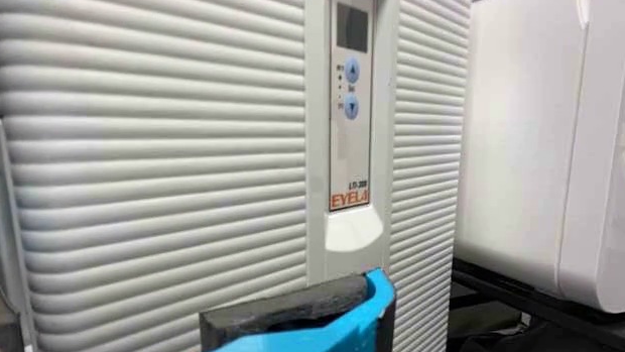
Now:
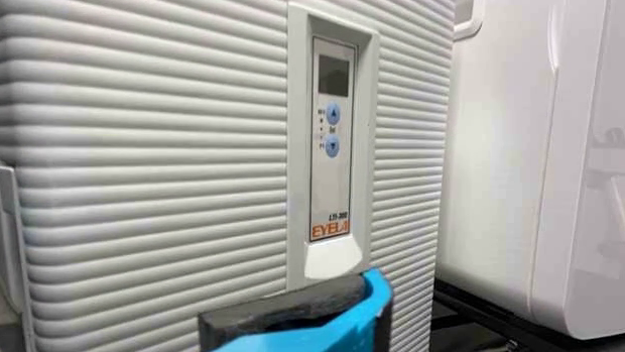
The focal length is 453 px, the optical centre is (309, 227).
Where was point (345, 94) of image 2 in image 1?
[364, 49]
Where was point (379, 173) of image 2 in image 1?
[399, 139]
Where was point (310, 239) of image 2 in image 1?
[330, 209]
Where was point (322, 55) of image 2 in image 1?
[340, 4]
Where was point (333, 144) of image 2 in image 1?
[352, 105]
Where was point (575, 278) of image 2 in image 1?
[607, 248]
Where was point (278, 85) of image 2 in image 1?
[295, 33]
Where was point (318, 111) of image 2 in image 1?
[336, 67]
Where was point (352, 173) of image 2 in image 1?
[372, 138]
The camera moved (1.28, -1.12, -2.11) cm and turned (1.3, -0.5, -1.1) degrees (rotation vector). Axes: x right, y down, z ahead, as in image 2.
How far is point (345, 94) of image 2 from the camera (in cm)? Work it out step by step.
Same point in image 1: (364, 49)
Lens distortion: small
Corrected for the turn = (364, 49) rotated by (-1.3, 0.5, 1.1) degrees = (371, 62)
Parallax in y = 62 − 94 = -32 px
Pixels from centre = 62 − 227 = -165 px
Depth = (focal length × move down − pixels from centre × move ahead) / parallax = (453 × (-1.12) − (-165) × (-2.11)) / (-32) = (-507.36 − 348.15) / (-32) = -855.51 / (-32) = 26.7 cm
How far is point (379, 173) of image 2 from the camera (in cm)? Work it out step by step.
Same point in image 1: (399, 139)
Lens distortion: small
Corrected for the turn = (399, 139) rotated by (-1.3, 0.5, 1.1) degrees = (404, 151)
Parallax in x = 404 − 379 = 25 px
Pixels from centre = 404 − 309 = 95 px
Depth = (focal length × move right − pixels from centre × move ahead) / parallax = (453 × 1.28 − 95 × (-2.11)) / 25 = (579.84 − (-200.45)) / 25 = 780.29 / 25 = 31.2 cm
